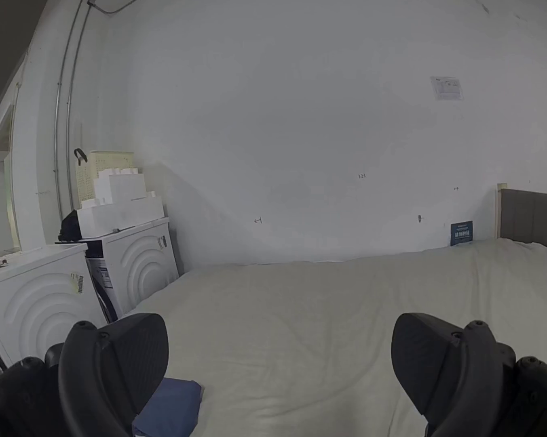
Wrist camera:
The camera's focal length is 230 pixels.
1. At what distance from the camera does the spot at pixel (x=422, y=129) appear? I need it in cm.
Roughly 110.9 centimeters from the viewpoint.
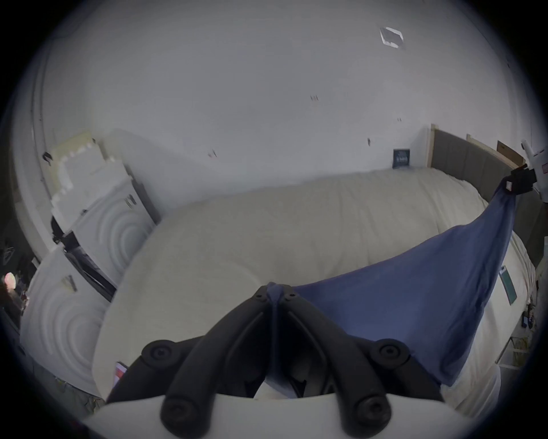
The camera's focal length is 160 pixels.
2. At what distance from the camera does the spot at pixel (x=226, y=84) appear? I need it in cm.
Roughly 64.7 centimeters from the viewpoint.
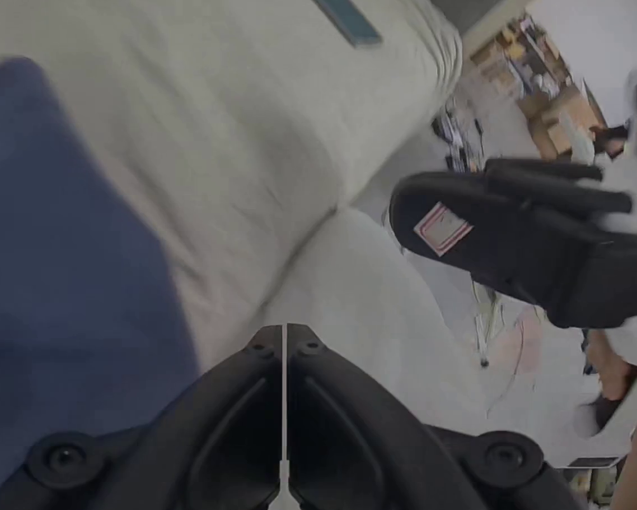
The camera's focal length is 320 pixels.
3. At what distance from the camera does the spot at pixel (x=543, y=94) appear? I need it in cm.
Roughly 292.3 centimeters from the viewpoint.
